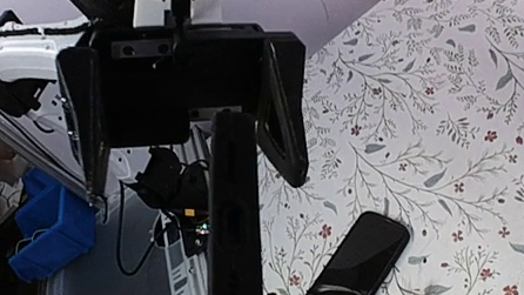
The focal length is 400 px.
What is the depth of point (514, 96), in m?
0.435
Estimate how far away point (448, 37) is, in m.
0.571
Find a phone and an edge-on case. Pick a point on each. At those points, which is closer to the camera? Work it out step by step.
Phone: at (356, 272), depth ≈ 43.1 cm
Edge-on case: at (235, 242), depth ≈ 8.3 cm
Depths: 8.3 < 43.1
Answer: edge-on case
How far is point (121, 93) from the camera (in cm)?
22.6
